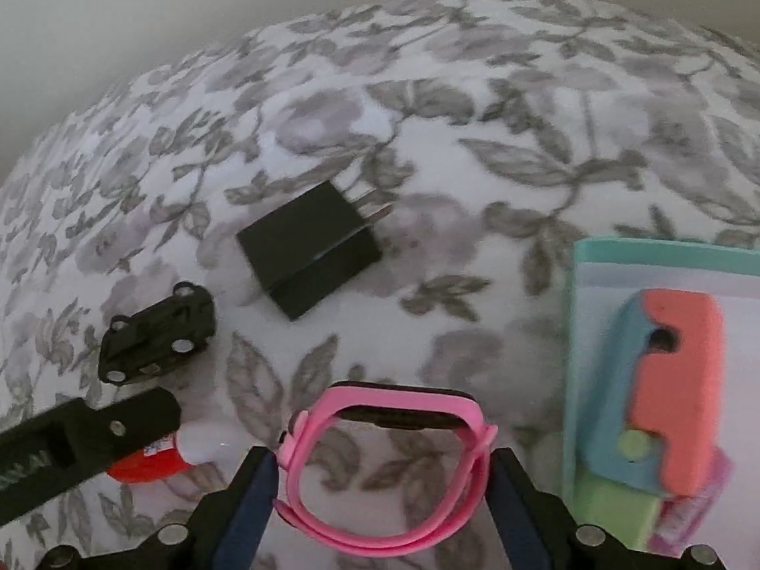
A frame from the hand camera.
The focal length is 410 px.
**Question:** Which image half, right or left, should the arm drop a lid in so it is on the other side from the red-capped glue bottle seen at (168, 453)?
1. right 2. left
**Answer:** 1.

**Question:** If this image had been mistakenly mirrored left-to-right, on which side of the black toy car would the black plug adapter appear, left or right?
1. left 2. right
**Answer:** 1.

**Question:** If you reflected this image in a mirror held along its side edge, would the reflection show the red-capped glue bottle seen at (168, 453) to the right or left of the pink smartwatch?
1. right 2. left
**Answer:** 1.

**Question:** If the black toy car's image x-coordinate (increasing rightward) were mistakenly reported using the black plug adapter's, would the value be too large or too small?
1. too small 2. too large
**Answer:** 2.

